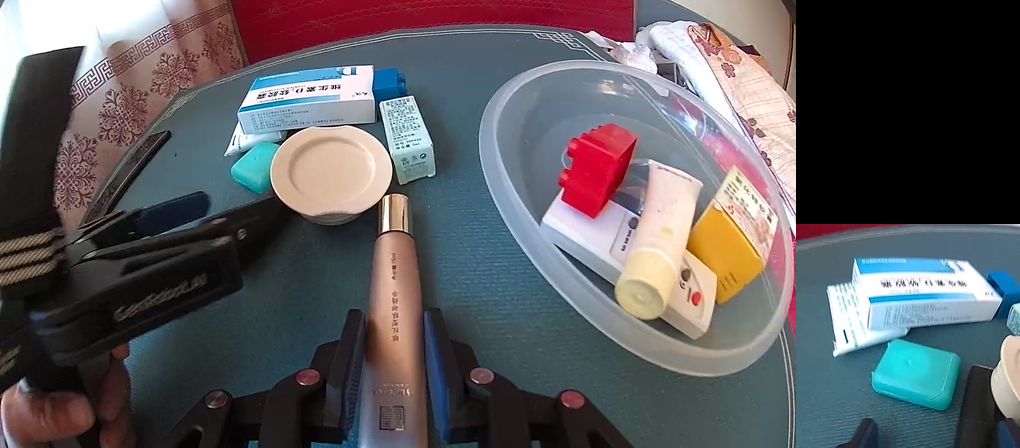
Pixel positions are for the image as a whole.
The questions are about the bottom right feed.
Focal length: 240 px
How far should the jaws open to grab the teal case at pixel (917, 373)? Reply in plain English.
To grasp the teal case at pixel (917, 373), the gripper must open about 4.9cm.
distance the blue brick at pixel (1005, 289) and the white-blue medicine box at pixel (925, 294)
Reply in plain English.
The distance of the blue brick at pixel (1005, 289) from the white-blue medicine box at pixel (925, 294) is about 7.0cm.
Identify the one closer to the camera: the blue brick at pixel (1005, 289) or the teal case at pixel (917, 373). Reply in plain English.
The blue brick at pixel (1005, 289) and the teal case at pixel (917, 373) differ in depth, and the closer of them is the teal case.
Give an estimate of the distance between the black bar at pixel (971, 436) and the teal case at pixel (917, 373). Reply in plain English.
distance from the black bar at pixel (971, 436) to the teal case at pixel (917, 373) is roughly 4.8cm
